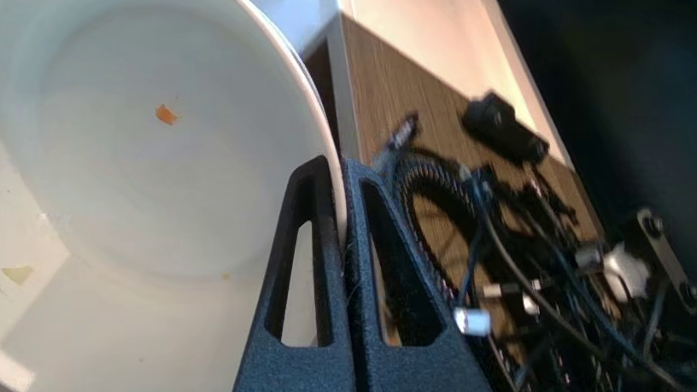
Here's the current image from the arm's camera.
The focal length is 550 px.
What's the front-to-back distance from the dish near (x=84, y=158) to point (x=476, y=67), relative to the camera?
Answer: Approx. 16.2 inches
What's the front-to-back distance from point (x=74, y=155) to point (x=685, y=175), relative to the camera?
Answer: Approx. 18.6 inches
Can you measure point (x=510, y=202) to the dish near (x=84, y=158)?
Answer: Approx. 13.5 inches
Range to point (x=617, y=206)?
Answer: Approx. 27.9 inches
